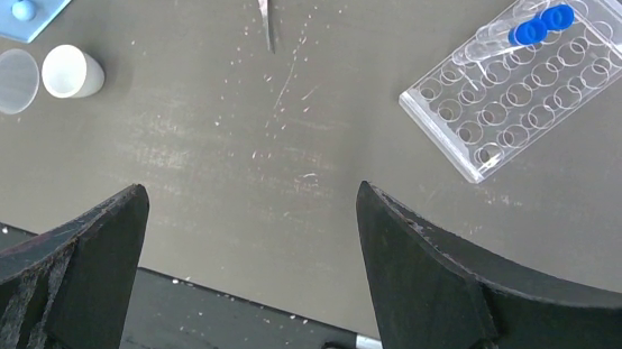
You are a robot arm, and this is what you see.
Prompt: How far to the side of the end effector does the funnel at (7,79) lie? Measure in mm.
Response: left by 250mm

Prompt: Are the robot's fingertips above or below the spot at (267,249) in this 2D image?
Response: above

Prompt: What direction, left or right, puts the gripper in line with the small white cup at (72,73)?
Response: left

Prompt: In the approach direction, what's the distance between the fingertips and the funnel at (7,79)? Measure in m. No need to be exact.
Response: 0.24m

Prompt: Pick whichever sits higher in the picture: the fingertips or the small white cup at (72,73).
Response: the small white cup at (72,73)

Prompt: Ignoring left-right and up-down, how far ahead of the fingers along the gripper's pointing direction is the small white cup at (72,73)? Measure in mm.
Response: 199mm

